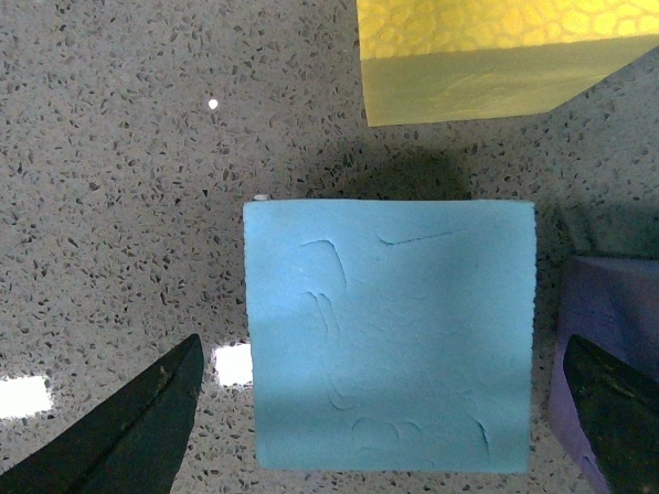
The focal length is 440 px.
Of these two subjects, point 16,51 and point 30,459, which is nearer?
point 30,459

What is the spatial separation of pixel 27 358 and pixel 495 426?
16.0cm

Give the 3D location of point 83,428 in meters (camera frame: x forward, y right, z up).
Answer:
(0.069, -0.039, -0.029)

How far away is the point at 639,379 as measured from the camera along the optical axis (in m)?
0.08

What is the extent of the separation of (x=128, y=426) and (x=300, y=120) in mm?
104

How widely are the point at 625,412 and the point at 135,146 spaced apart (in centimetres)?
15.4

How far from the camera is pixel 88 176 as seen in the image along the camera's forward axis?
0.15m

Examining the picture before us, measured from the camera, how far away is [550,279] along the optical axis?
0.449ft

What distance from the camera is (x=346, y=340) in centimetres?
8.9

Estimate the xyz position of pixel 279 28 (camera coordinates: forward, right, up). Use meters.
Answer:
(0.143, -0.016, 0.071)

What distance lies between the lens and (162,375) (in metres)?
0.08

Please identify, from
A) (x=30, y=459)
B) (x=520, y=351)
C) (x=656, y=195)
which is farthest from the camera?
(x=656, y=195)

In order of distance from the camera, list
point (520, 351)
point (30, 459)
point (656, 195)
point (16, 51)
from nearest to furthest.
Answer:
1. point (30, 459)
2. point (520, 351)
3. point (656, 195)
4. point (16, 51)

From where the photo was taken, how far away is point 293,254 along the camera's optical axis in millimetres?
88

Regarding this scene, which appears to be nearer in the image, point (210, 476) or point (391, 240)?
point (391, 240)

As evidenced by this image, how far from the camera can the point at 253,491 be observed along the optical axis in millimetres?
154

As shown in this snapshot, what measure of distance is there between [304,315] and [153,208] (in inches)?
3.41

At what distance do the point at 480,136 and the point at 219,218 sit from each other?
0.09 metres

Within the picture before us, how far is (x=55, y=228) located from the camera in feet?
0.51

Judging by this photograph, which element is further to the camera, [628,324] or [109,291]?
[109,291]

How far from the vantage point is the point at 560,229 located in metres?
0.14

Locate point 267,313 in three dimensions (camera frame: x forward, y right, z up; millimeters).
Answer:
(90, -13, -14)
